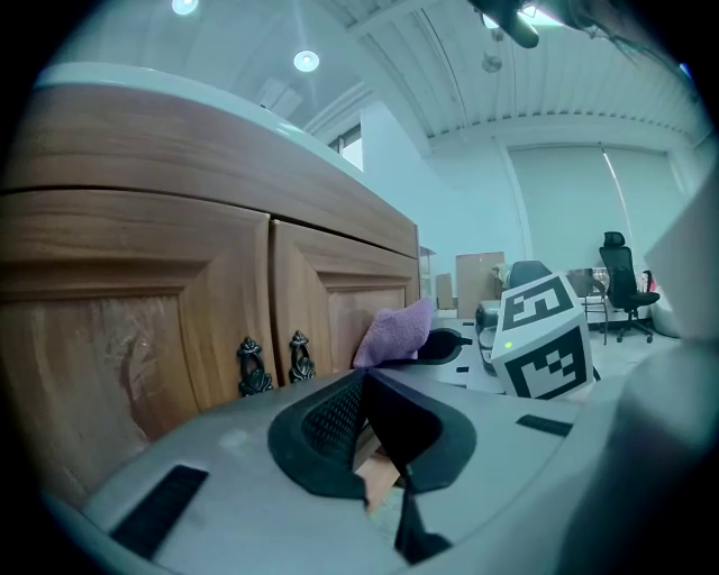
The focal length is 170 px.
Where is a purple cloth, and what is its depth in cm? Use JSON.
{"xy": [396, 334], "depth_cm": 15.8}
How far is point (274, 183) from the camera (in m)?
0.101
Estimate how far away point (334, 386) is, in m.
0.082
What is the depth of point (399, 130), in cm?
229.8
